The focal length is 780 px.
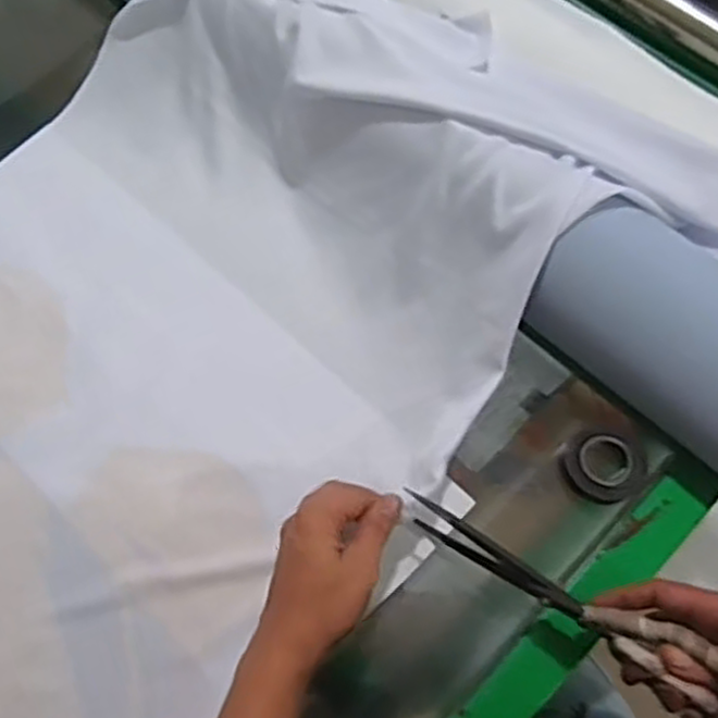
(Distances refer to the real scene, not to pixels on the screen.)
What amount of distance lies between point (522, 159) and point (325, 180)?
0.165 meters

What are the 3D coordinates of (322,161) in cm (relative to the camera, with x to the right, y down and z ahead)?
(-3.5, -16.6, 66.8)

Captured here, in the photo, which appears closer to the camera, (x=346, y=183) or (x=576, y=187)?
(x=576, y=187)

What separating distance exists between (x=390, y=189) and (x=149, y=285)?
220 millimetres

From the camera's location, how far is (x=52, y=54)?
1252mm

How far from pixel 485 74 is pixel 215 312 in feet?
0.950

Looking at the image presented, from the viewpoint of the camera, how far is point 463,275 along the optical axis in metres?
0.627

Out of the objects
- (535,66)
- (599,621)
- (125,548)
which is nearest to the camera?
(599,621)

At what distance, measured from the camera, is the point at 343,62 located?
0.636 metres

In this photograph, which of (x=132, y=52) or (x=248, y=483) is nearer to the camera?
(x=248, y=483)

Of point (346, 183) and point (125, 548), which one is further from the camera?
point (346, 183)

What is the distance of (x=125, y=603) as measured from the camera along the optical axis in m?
0.569

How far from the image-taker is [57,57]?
125.7cm

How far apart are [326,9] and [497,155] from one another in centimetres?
18.9

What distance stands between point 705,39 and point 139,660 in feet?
2.484

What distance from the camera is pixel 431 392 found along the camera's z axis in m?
0.628

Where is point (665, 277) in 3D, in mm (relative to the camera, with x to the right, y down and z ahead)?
(214, -57, 602)

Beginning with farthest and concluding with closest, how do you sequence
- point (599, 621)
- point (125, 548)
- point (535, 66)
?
point (535, 66)
point (125, 548)
point (599, 621)

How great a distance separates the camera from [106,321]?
651 millimetres

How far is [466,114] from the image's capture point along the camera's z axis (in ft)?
2.031

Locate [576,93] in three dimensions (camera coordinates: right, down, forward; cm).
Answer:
(16.2, -20.5, 64.4)

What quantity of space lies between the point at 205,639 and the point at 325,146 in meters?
0.406

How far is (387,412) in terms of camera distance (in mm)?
633
